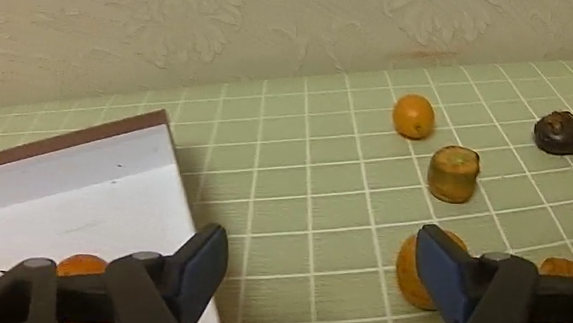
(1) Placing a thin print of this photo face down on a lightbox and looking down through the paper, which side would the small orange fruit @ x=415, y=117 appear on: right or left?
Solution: left
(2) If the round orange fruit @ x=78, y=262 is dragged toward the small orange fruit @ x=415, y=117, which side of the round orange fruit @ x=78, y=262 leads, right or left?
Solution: right
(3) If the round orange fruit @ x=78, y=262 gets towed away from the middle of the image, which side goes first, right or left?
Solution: left
